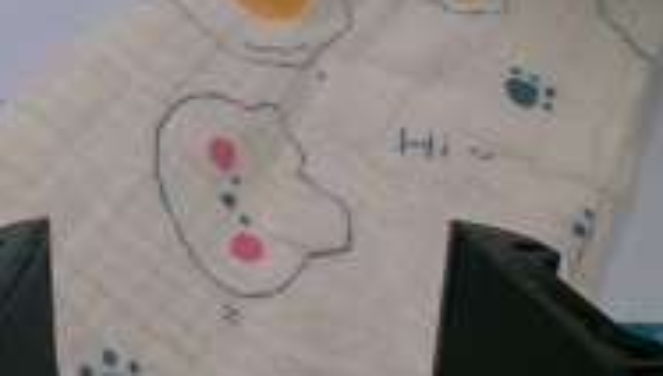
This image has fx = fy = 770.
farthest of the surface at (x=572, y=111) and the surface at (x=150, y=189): The surface at (x=572, y=111).
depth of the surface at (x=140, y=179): 0.178 metres.
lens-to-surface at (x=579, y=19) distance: 0.292 metres.
